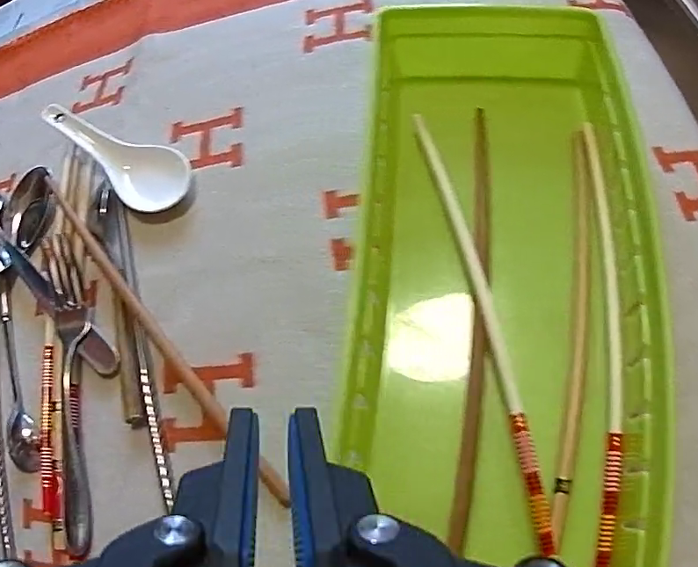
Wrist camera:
Which one is less deep in the scene, the long lime-green plastic tray at (634, 171) or the surface at (177, 400)?
Answer: long lime-green plastic tray at (634, 171)
Which is the closer of the two, the surface at (654, 501) or the white ceramic soup spoon at (137, 167)?
Answer: surface at (654, 501)
What's the length of the vector from the white ceramic soup spoon at (137, 167) to the brown wooden chopstick at (172, 356), in centimeters? Number only.
Answer: 12.0
At what distance from the camera does the surface at (132, 27) appear, in centimeters? Number only.
Answer: 36.2
Taking 10 cm as the threshold, is the brown wooden chopstick at (172, 356) beyond it from the camera? Yes or no?
Answer: Yes
